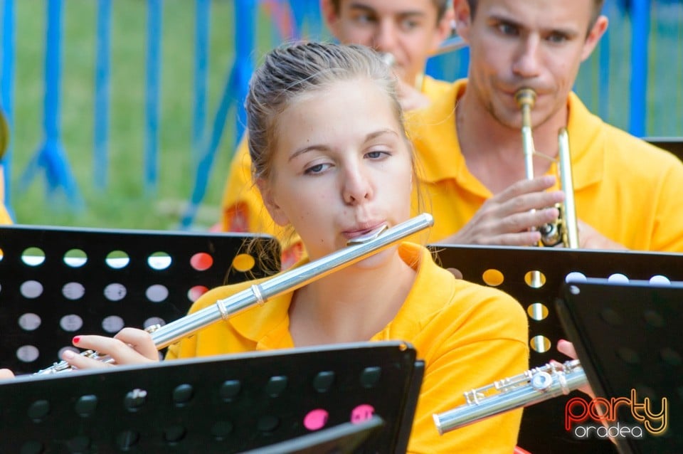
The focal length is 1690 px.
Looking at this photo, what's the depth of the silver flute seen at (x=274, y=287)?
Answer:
Around 1.71 meters.
